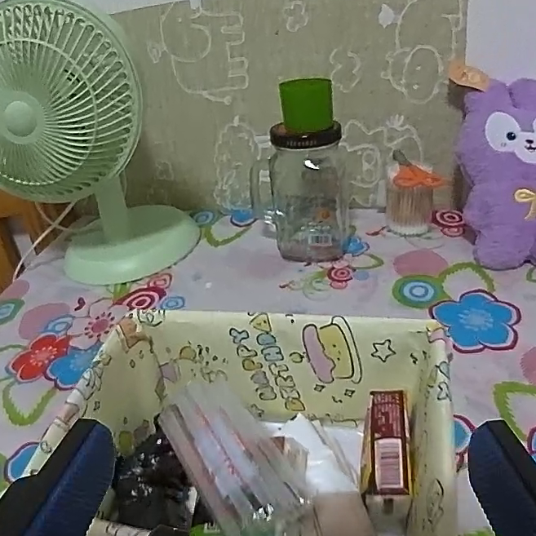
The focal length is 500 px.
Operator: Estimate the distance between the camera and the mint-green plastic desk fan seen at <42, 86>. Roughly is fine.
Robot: Estimated at 15 in.
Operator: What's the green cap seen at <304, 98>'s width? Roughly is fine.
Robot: Approximately 2 in.
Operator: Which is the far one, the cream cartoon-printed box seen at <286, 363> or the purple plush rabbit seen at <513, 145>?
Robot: Probably the purple plush rabbit.
